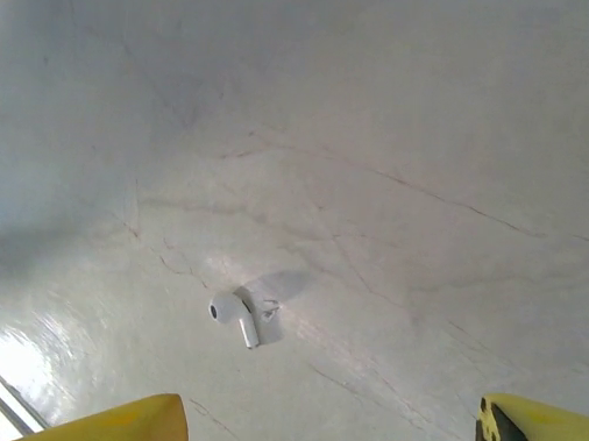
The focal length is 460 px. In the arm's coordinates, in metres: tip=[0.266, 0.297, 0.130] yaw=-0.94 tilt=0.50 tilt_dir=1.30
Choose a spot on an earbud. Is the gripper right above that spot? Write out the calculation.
Earbud: at (234, 311)
Where the gripper would land: (413, 306)
Gap right in the picture ~ -0.086 m
Gap up in the picture ~ -0.006 m
Picture right, in the arm's axes = (cos(yaw), sin(yaw)) = (cos(-0.94), sin(-0.94)) = (0.590, -0.808)
Picture up, in the arm's axes = (-sin(yaw), cos(yaw)) = (0.808, 0.590)
Move = gap right * picture right + gap up * picture up = -0.086 * (0.590, -0.808) + (-0.006) * (0.808, 0.590) = (-0.056, 0.066) m
Target = tip + move = (0.266, 0.297) + (-0.056, 0.066) = (0.210, 0.363) m
Distance to move = sqrt((-0.056)**2 + 0.066**2) = 0.087 m
Lined up (within 0.02 m)? 0.087 >= 0.02, so no
